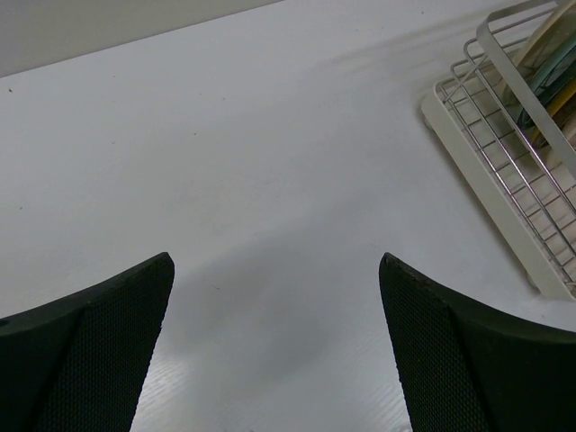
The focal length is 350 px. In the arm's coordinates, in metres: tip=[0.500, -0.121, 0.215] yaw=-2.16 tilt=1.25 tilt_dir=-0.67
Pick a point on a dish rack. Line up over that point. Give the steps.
Dish rack: pixel (528, 197)
Going straight down, the gripper lands at: (233, 309)
Offset right in the picture: about 0.347 m
Offset up in the picture: about 0.141 m
Picture right, in the arm's axes = (cos(yaw), sin(yaw)) = (cos(-2.16), sin(-2.16)) = (-0.556, -0.831)
Picture up, in the arm's axes = (-sin(yaw), cos(yaw)) = (0.831, -0.556)
Move = offset right * picture right + offset up * picture up = 0.347 * (-0.556, -0.831) + 0.141 * (0.831, -0.556) = (-0.076, -0.367) m
Target = tip + move = (0.500, -0.121) + (-0.076, -0.367) = (0.424, -0.488) m
Length of the move = sqrt((-0.076)^2 + (-0.367)^2) = 0.375 m
Lined up to begin with (within 0.02 m)? 0.375 >= 0.02, so no
